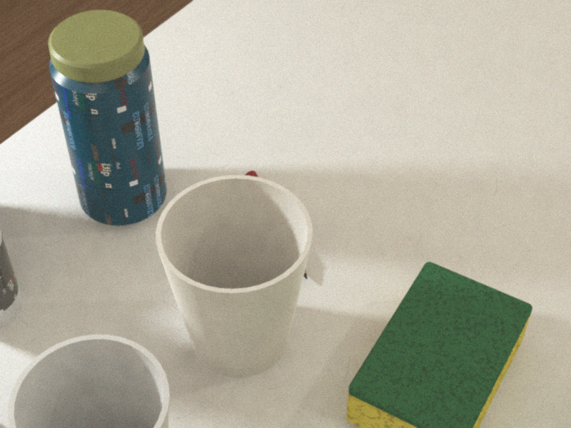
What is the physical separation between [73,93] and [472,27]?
0.404 metres

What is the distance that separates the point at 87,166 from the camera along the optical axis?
0.667 metres

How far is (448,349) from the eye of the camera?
59.8 centimetres

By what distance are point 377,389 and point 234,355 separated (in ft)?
0.296

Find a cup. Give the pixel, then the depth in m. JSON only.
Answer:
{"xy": [235, 254], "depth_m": 0.639}

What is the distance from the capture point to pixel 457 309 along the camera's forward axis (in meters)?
0.618

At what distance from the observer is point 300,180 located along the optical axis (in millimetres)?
746

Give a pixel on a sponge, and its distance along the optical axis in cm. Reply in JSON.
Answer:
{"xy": [439, 355], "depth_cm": 59.4}

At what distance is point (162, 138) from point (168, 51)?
0.362 ft

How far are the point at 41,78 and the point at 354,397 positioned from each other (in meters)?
1.771

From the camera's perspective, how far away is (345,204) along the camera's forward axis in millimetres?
729

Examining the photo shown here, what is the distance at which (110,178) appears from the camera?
2.201 feet

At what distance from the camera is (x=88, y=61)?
1.983ft

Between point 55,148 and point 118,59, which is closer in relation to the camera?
point 118,59

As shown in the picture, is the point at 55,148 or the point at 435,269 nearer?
the point at 435,269

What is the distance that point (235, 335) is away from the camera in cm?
58.1

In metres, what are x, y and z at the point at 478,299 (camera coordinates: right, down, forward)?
(0.122, 0.054, 0.623)

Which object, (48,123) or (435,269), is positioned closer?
(435,269)

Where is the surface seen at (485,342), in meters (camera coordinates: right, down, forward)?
(0.122, 0.078, 0.601)
